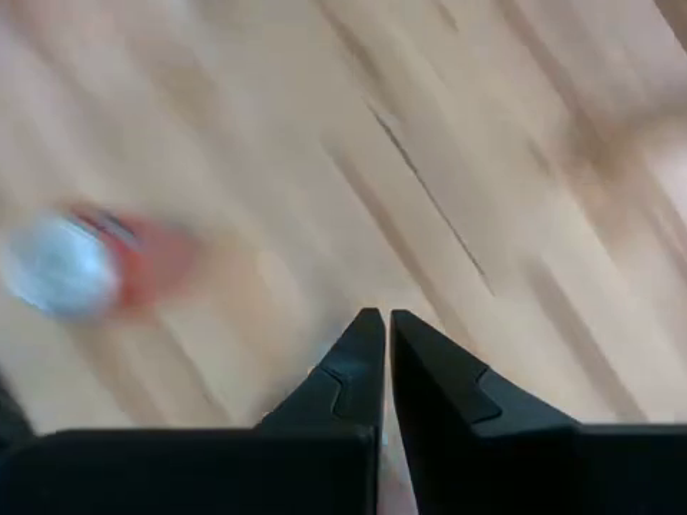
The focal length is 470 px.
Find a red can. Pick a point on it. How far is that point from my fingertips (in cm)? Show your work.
Where the fingertips would meet: pixel (395, 332), depth ≈ 10.9 cm
Red can: pixel (93, 259), depth ≈ 23.8 cm
Forward = object depth - fingertip depth = 23.8 - 10.9 = 12.9 cm
Right of the fingertips ≈ -14.3 cm
Down from the fingertips ≈ -1.5 cm
Distance = √(forward² + right² + down²) = √(12.9² + (-14.3)² + (-1.5)²) = 19.3 cm
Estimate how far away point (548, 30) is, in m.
0.339
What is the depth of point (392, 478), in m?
0.356
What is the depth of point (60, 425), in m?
0.368
